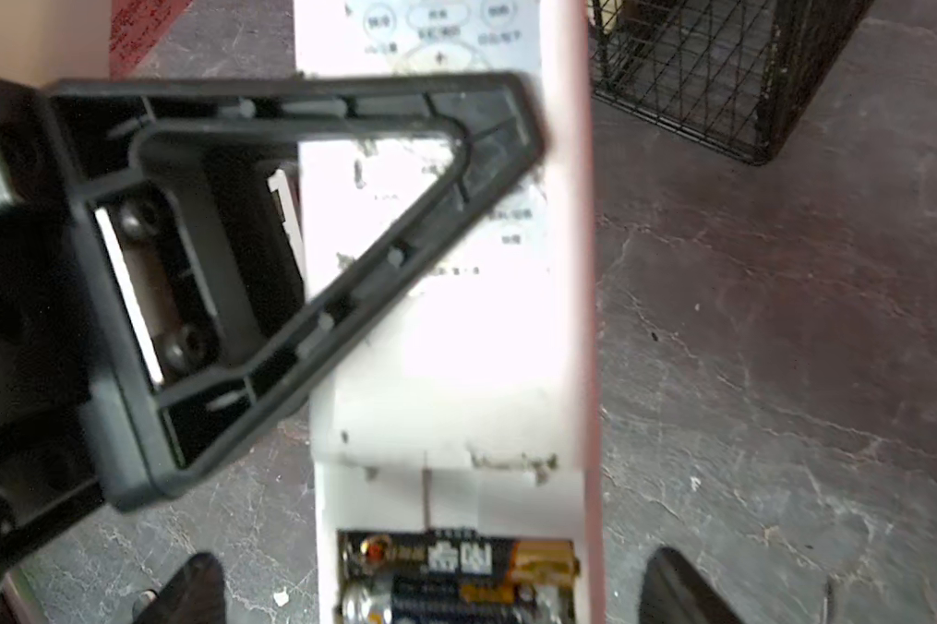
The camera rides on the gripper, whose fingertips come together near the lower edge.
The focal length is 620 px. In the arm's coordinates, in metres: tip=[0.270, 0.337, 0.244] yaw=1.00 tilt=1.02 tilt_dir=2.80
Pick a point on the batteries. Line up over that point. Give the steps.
Batteries: pixel (458, 589)
Going straight down, the gripper lands at: (461, 593)
Gap right in the picture ≈ 0.000 m
Gap up in the picture ≈ 0.000 m
Picture right, in the arm's axes = (cos(yaw), sin(yaw)) = (cos(1.00), sin(1.00)) = (0.540, 0.841)
Picture up, in the arm's axes = (-sin(yaw), cos(yaw)) = (-0.841, 0.540)
Move = gap right × picture right + gap up × picture up = 0.000 × (0.540, 0.841) + 0.000 × (-0.841, 0.540) = (0.000, 0.000) m
Goal = tip + move = (0.270, 0.337) + (0.000, 0.000) = (0.270, 0.337) m
Distance to move = √(0.000² + 0.000²) = 0.000 m
Lined up already (within 0.02 m)? 0.000 < 0.02, so yes
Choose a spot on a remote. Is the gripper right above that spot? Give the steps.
Remote: pixel (449, 390)
Going straight down, the gripper lands at: (461, 593)
Gap right in the picture ≈ 0.005 m
Gap up in the picture ≈ 0.029 m
Picture right, in the arm's axes = (cos(yaw), sin(yaw)) = (cos(1.00), sin(1.00)) = (0.540, 0.841)
Picture up, in the arm's axes = (-sin(yaw), cos(yaw)) = (-0.841, 0.540)
Move = gap right × picture right + gap up × picture up = 0.005 × (0.540, 0.841) + 0.029 × (-0.841, 0.540) = (-0.022, 0.020) m
Goal = tip + move = (0.270, 0.337) + (-0.022, 0.020) = (0.248, 0.357) m
Distance to move = √((-0.022)² + 0.020²) = 0.030 m
Lined up (within 0.02 m)? 0.030 ≥ 0.02, so no
